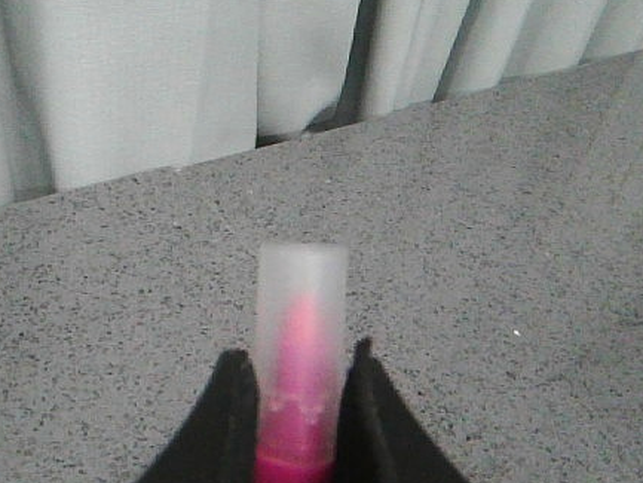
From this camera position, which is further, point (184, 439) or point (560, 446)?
point (560, 446)

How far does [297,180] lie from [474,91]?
0.22m

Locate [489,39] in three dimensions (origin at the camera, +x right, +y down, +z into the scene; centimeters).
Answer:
(12.9, -15.6, 56.1)

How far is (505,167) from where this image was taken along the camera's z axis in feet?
1.66

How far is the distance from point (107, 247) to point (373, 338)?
0.449 feet

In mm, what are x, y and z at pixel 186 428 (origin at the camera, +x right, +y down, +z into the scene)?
(-16, 22, 89)

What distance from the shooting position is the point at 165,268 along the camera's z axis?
356mm

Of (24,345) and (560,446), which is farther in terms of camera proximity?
(560,446)

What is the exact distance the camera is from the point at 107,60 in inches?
13.68

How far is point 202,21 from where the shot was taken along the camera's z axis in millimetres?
351

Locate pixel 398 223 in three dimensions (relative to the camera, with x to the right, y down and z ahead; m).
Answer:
(0.045, -0.011, 0.429)

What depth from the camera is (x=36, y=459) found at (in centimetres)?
26.9

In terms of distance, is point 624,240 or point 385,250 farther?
point 624,240

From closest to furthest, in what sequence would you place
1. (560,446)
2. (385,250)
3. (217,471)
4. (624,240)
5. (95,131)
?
(217,471) < (560,446) < (95,131) < (385,250) < (624,240)

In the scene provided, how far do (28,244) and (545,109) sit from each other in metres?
0.41

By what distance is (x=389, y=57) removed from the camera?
506 millimetres

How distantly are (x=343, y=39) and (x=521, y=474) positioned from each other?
11.72 inches

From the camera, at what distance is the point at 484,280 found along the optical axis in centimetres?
40.7

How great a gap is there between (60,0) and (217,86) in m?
0.09

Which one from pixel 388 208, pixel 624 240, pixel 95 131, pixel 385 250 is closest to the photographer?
pixel 95 131

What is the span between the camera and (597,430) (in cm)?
34.4

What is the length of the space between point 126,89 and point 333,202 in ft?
0.44

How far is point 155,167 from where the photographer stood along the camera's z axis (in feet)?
1.32
